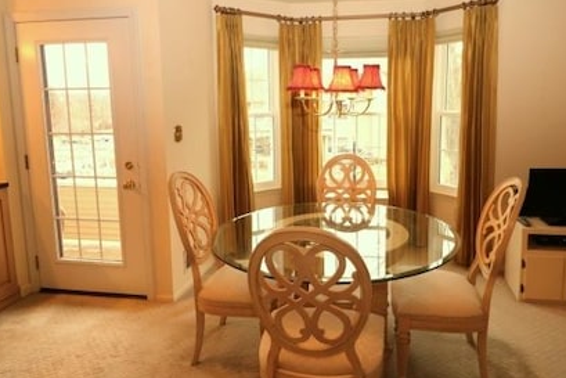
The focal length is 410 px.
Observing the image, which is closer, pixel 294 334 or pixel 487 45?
pixel 294 334

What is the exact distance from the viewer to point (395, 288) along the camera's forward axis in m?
2.29

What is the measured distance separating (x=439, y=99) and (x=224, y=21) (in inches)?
85.4

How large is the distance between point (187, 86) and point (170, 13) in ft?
1.86

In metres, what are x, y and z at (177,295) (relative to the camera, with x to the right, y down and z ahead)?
(-0.79, 0.80, 3.28)

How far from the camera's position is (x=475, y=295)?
218cm

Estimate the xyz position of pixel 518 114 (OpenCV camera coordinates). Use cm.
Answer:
(199, -63, 327)

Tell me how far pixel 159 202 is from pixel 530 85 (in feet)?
10.2

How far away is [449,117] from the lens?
384 centimetres

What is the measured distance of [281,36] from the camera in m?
3.91

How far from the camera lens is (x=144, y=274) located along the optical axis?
3.24 meters

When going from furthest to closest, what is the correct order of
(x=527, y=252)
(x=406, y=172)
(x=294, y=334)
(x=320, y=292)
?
(x=406, y=172)
(x=527, y=252)
(x=294, y=334)
(x=320, y=292)

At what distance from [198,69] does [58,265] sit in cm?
191

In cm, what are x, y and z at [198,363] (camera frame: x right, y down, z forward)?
(-47, 99, 249)

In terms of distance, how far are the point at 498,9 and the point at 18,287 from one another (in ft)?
14.5

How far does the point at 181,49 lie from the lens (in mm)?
3198

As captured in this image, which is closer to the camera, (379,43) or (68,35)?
(68,35)

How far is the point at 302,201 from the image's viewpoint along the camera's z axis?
4222 mm

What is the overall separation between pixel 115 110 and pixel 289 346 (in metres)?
2.17

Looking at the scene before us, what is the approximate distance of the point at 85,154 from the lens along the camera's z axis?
317 centimetres

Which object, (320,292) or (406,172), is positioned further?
(406,172)

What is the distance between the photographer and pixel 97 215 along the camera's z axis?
326 centimetres

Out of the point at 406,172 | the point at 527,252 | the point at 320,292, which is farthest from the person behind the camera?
the point at 406,172
